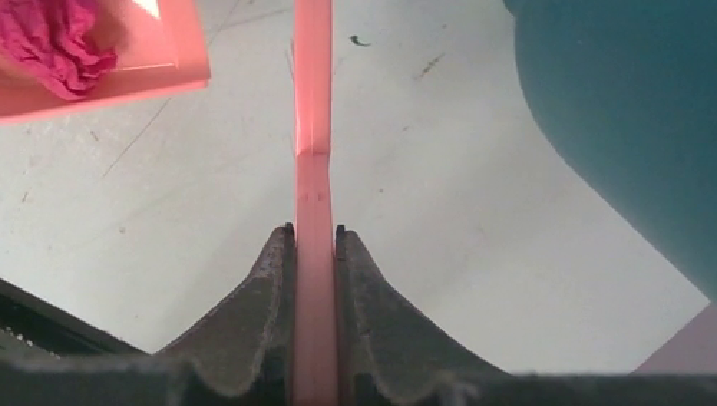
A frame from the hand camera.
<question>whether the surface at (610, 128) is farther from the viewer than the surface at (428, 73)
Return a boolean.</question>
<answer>False</answer>
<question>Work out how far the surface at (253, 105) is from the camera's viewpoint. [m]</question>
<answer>0.357m.</answer>
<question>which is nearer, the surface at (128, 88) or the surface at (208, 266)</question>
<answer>The surface at (128, 88), by the look of it.</answer>
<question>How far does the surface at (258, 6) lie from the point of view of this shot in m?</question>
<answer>It's about 0.331m away.</answer>
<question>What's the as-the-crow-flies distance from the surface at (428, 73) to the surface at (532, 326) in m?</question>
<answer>It's about 0.223m.</answer>
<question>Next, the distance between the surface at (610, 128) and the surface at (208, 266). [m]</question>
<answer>Approximately 0.258m.</answer>
